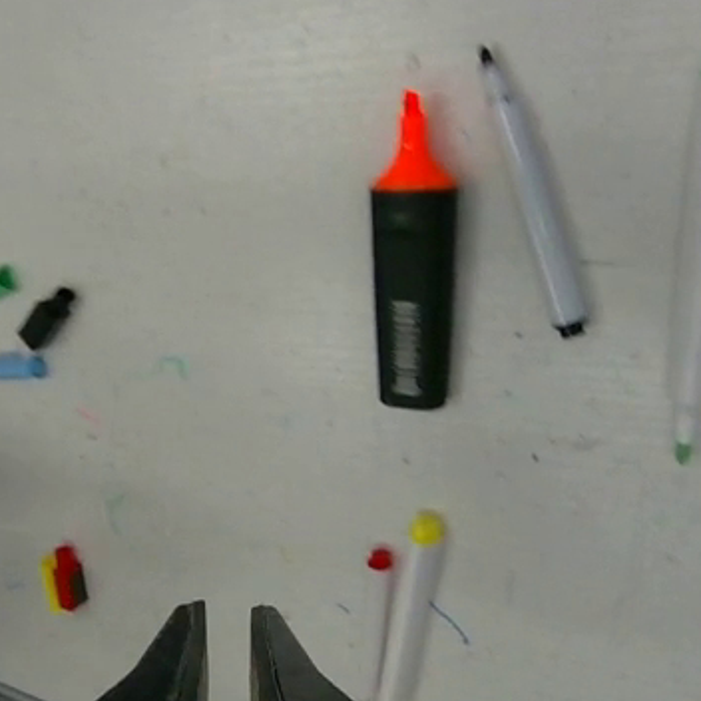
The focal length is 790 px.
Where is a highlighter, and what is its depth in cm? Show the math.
Location: (413, 198)
Edge pixels: (414, 92), (414, 407)
Span in the image = 407 - 92 = 315 px
Real span ≈ 9.8 cm
Distance from the camera = focal length * real span / span in the image = 790 * 9.8 / 315 = 24.6 cm
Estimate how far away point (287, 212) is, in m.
0.278
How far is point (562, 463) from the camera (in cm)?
25.9
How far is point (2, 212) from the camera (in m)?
0.351
